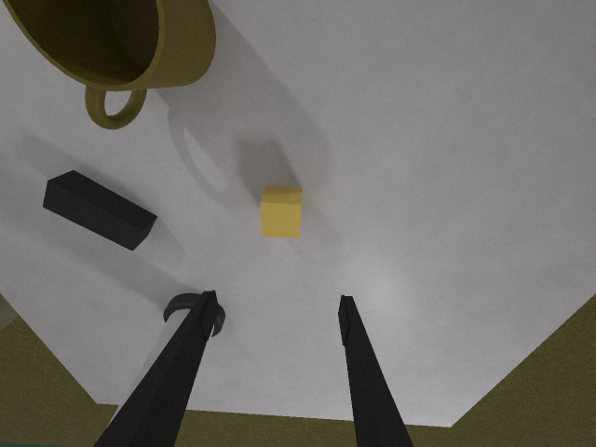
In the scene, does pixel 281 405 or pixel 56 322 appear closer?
pixel 56 322

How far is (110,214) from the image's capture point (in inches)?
9.68

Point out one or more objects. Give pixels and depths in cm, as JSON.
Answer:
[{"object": "mug", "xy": [120, 46], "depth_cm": 19.0}, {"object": "cube", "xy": [280, 211], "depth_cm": 22.9}, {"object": "block", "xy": [98, 209], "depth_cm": 24.3}]

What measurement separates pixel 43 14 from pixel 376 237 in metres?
0.320

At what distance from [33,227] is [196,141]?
256 mm

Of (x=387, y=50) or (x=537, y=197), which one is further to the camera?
(x=537, y=197)

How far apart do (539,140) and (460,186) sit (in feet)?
0.245

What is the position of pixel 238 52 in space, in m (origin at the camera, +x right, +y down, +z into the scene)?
(-0.049, -0.142, 0.195)

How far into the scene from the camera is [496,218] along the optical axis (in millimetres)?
271

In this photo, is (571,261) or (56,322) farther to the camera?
(56,322)

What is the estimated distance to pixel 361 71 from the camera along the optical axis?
0.200 m

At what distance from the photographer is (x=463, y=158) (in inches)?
9.29

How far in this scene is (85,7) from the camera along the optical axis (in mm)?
161

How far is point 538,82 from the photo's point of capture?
0.656ft

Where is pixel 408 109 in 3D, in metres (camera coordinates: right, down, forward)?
(0.100, -0.104, 0.214)

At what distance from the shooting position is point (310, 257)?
310mm

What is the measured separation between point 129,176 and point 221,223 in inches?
4.23

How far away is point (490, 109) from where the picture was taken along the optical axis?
0.695 ft
